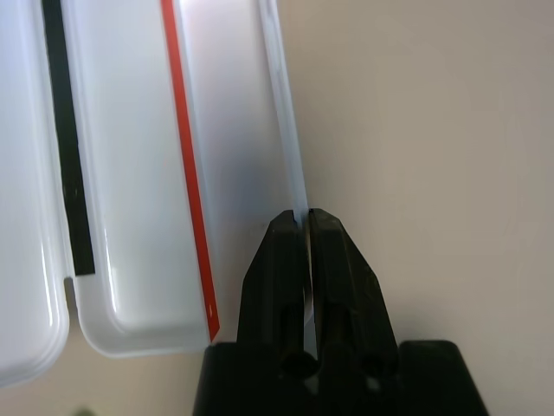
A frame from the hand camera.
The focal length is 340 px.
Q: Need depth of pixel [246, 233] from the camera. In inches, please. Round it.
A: 5
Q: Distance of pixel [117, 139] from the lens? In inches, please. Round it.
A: 5
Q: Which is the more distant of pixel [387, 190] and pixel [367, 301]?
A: pixel [387, 190]
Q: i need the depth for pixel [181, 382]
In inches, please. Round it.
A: 5
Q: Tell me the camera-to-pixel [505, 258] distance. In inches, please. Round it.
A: 5
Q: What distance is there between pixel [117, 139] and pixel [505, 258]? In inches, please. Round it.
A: 6
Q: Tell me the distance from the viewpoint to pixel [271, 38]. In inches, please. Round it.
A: 5
